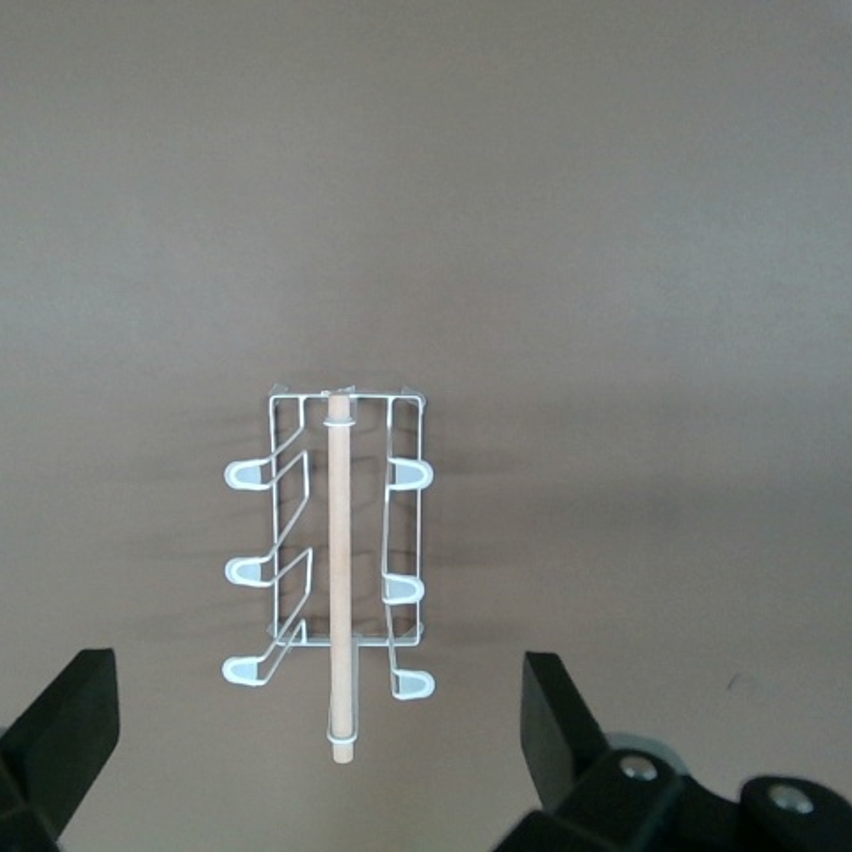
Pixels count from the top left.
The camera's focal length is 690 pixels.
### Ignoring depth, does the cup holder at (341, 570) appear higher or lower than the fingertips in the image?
The cup holder at (341, 570) is higher in the image.

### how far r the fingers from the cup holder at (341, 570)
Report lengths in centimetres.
The cup holder at (341, 570) is 28cm away.

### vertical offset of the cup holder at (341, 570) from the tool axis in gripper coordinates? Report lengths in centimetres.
Move the gripper 5cm down.

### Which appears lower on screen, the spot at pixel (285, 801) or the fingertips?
In the image, the spot at pixel (285, 801) appears lower than the fingertips.

